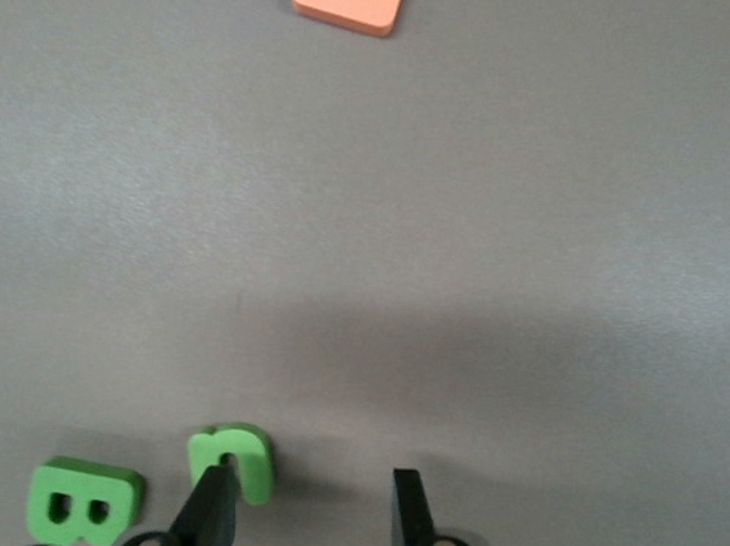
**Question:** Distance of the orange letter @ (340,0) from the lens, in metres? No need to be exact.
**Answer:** 0.17 metres

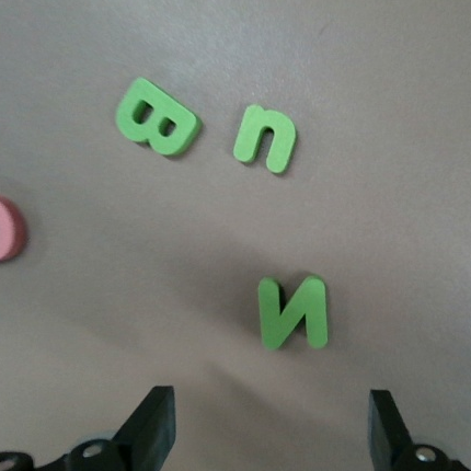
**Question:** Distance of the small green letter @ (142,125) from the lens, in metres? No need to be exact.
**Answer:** 0.18 metres

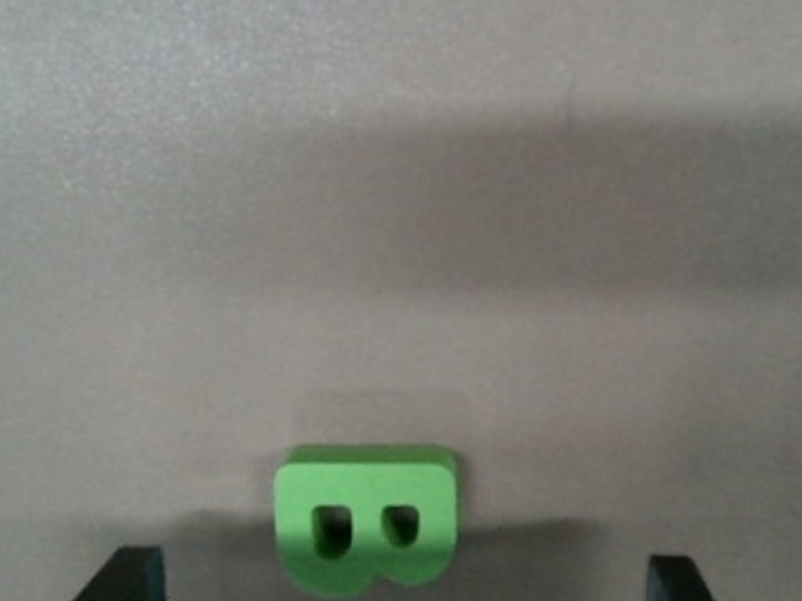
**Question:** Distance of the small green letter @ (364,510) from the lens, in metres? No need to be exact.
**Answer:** 0.16 metres

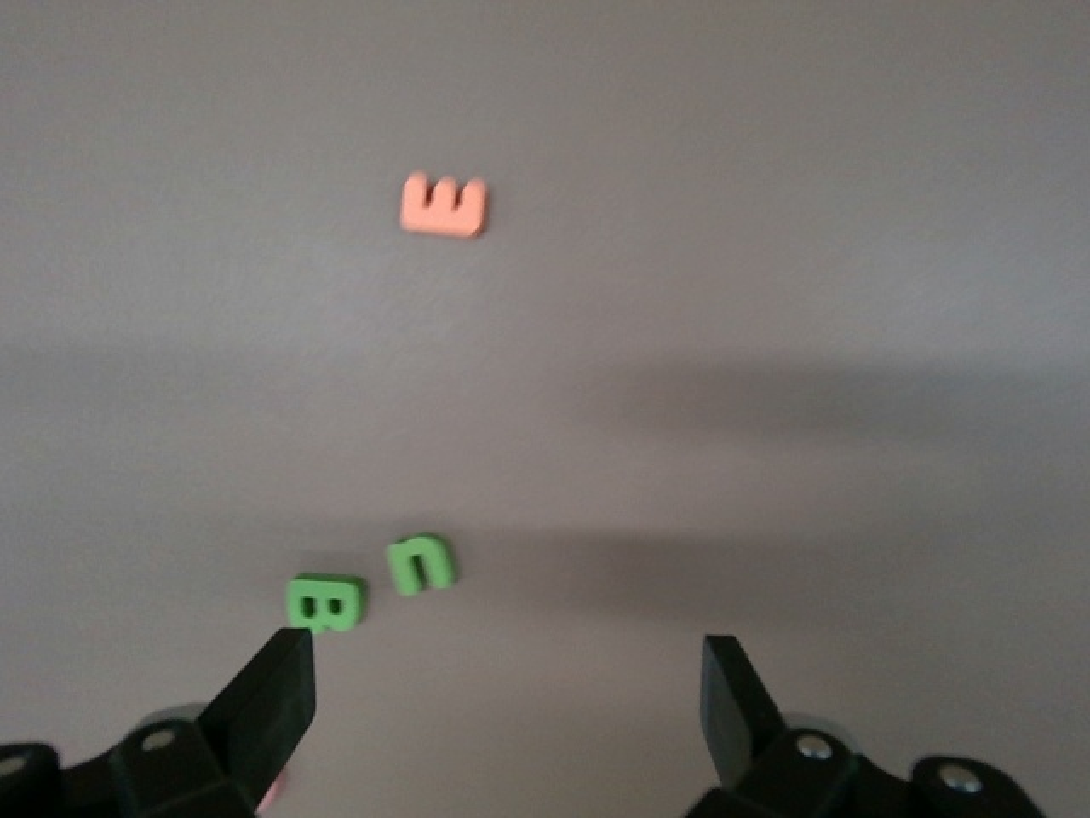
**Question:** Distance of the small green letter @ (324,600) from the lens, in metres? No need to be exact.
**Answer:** 0.28 metres

